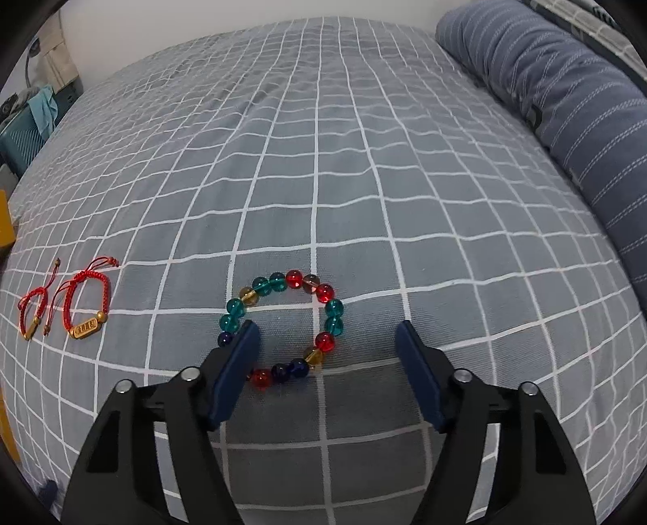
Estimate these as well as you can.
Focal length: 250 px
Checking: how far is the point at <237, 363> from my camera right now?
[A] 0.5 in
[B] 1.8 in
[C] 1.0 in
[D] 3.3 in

D

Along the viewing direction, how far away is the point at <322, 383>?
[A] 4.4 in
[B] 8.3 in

A

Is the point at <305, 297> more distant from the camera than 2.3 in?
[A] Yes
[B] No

A

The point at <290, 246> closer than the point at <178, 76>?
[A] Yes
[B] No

A

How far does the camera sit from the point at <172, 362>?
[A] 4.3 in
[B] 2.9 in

A

